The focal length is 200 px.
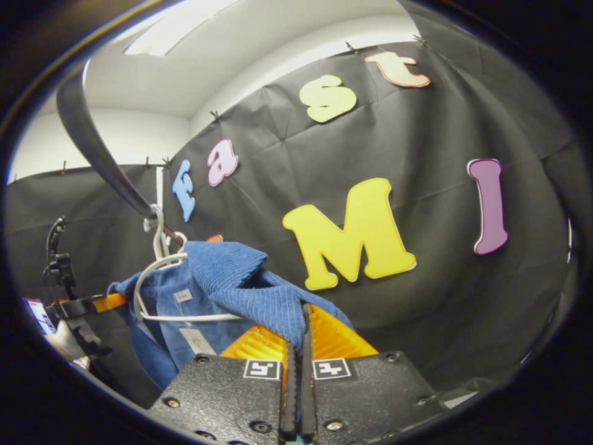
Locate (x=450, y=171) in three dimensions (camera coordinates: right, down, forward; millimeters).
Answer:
(425, -164, 405)

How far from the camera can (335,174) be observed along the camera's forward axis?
58.7cm

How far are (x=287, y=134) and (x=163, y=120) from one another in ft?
6.982

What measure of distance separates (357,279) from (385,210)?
0.775ft

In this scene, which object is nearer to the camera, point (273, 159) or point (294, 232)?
point (294, 232)

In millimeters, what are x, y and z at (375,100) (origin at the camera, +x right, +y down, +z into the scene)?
(275, -484, 521)

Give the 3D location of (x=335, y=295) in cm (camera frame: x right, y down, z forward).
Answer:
(12.1, 25.6, 56.2)

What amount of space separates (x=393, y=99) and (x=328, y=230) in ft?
1.845

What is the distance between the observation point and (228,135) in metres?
0.850

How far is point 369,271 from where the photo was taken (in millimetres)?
513

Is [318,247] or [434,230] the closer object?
[434,230]

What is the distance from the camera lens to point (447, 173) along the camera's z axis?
1.347 feet

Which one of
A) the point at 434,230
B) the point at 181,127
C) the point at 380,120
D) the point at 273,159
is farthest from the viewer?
the point at 181,127

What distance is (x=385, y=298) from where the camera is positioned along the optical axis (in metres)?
0.488

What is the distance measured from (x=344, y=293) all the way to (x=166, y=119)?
2.686 meters

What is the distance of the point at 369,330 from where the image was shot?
502mm

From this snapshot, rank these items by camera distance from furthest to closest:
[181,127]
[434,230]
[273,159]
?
[181,127] → [273,159] → [434,230]

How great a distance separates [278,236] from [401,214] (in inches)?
15.85

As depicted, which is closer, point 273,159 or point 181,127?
point 273,159

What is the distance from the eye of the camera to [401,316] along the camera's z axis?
0.461 m

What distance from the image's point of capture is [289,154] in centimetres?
67.9

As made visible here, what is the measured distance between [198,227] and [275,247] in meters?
0.488

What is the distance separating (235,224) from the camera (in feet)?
2.574
